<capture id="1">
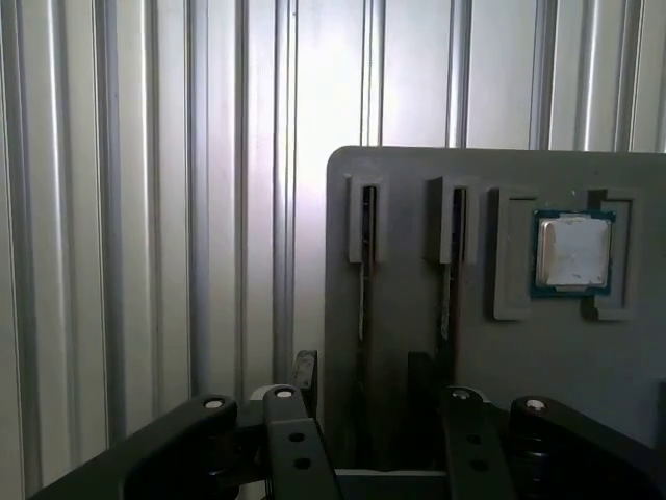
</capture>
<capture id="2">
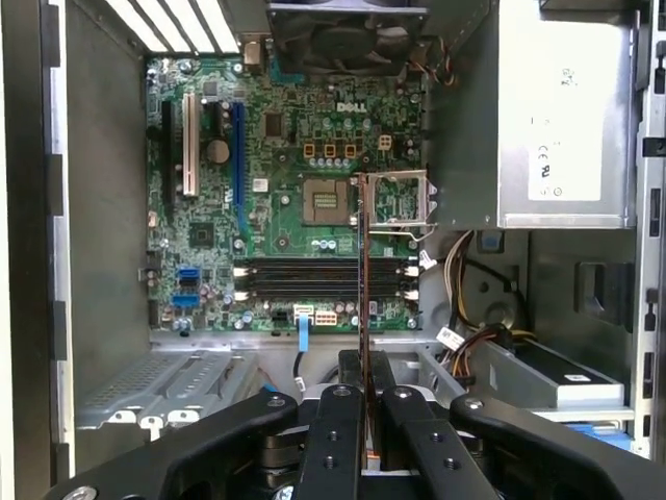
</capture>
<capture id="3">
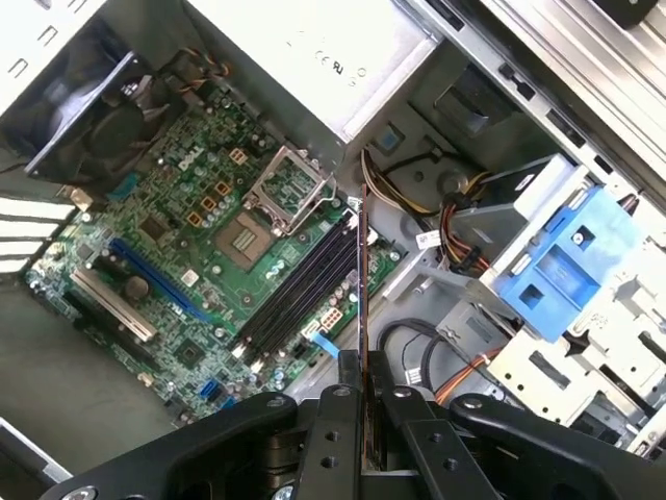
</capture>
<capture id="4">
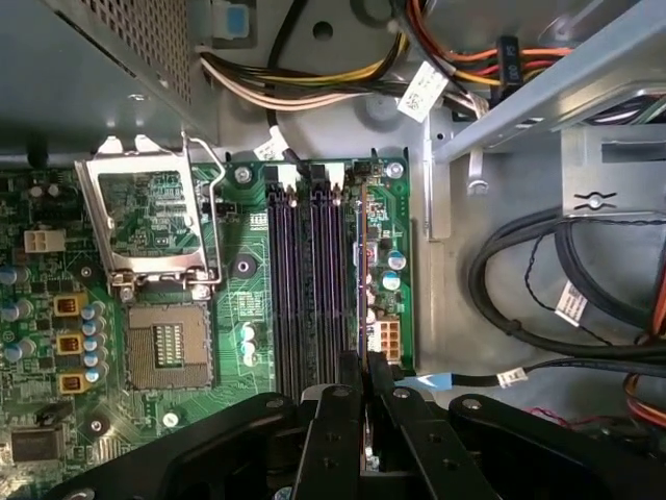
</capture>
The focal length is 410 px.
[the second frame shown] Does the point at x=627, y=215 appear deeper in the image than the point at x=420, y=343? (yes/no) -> no
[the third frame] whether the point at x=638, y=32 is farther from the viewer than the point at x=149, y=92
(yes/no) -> no
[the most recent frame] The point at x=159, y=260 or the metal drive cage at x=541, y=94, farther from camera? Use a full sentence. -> Comparing how far the point at x=159, y=260 and the metal drive cage at x=541, y=94 are from the camera, the farther is the point at x=159, y=260.
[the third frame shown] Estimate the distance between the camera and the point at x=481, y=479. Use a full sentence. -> From where the picture was taken, the point at x=481, y=479 is about 0.076 m away.
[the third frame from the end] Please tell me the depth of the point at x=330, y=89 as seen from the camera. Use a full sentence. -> By my estimate, the point at x=330, y=89 is 0.361 m from the camera.
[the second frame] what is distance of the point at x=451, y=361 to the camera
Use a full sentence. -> The point at x=451, y=361 lies at roughly 0.360 m from the camera.
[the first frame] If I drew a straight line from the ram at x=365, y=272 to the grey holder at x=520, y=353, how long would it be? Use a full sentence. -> Between the ram at x=365, y=272 and the grey holder at x=520, y=353, the distance is 0.083 m.
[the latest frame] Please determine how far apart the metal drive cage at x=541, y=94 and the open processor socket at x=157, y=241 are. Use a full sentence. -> The direct distance between the metal drive cage at x=541, y=94 and the open processor socket at x=157, y=241 works out to 0.167 m.
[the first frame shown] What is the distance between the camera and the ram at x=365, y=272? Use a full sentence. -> In camera coordinates, the ram at x=365, y=272 has a depth of 0.177 m.
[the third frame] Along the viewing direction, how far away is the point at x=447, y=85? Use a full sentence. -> Relative to the camera, the point at x=447, y=85 sits at a depth of 0.232 m.
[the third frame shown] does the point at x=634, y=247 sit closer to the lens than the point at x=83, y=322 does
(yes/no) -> yes
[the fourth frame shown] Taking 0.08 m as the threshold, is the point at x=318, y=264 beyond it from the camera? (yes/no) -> yes
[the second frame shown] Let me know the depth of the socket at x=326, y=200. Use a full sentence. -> The camera sees the socket at x=326, y=200 at a depth of 0.370 m.
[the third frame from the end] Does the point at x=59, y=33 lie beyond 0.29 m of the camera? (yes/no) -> no
